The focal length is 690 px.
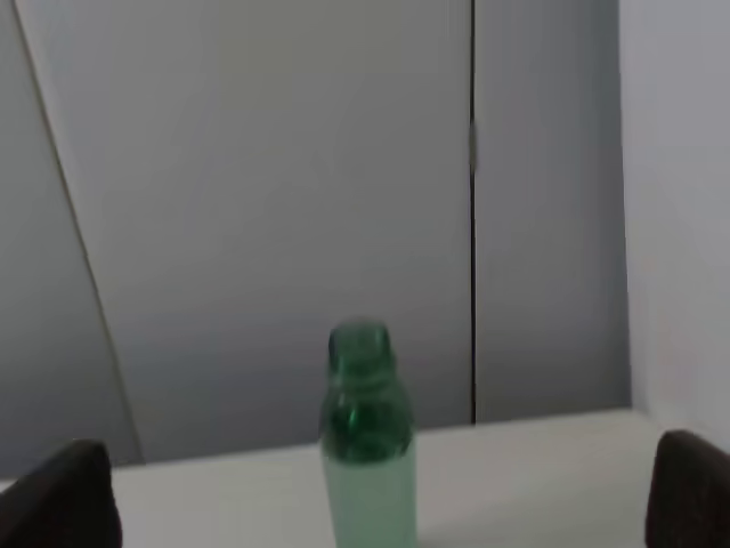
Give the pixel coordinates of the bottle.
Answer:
(367, 438)

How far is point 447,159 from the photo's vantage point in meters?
0.698

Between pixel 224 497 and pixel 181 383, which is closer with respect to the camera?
pixel 224 497

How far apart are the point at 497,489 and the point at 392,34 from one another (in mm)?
406

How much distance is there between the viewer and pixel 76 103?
66.2 cm

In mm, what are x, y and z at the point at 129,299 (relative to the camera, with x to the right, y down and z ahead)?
(-261, 27, 766)

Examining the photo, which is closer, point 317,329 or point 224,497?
point 224,497

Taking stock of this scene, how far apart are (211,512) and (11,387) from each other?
368 millimetres

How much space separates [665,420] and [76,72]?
0.626 meters

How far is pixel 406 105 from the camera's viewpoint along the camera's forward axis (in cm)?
67.1

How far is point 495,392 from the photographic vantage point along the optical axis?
828 millimetres

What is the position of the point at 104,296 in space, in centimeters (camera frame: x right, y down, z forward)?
(-28.7, 2.3, 76.4)

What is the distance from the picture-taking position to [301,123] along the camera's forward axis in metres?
0.679

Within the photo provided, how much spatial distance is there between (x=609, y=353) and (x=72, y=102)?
2.043ft

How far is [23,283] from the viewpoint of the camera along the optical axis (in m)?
0.736

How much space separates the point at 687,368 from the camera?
610mm

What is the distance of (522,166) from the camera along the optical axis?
2.297 ft
